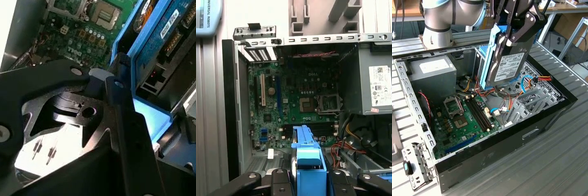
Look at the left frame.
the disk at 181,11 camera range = 120 mm
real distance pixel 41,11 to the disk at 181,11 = 339 mm
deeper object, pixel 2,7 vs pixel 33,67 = pixel 2,7
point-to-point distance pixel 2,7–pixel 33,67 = 230 mm
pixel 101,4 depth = 410 mm
